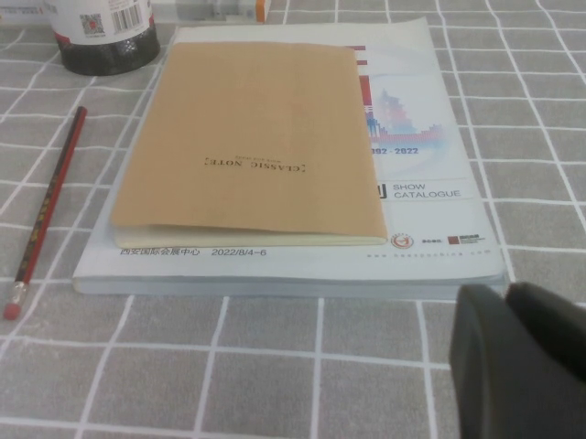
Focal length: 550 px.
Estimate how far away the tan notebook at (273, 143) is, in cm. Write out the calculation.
Real size: about 14.3 cm
Edge pixels: (134, 145), (369, 142)
Size in the image = sqrt((369 - 134)^2 + (145 - 142)^2) = 235 px
Distance = focal length * real size / size in the image = 550 * 14.3 / 235 = 33.5 cm
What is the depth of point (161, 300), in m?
0.281
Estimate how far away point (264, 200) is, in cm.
29.8
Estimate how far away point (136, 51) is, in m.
0.457
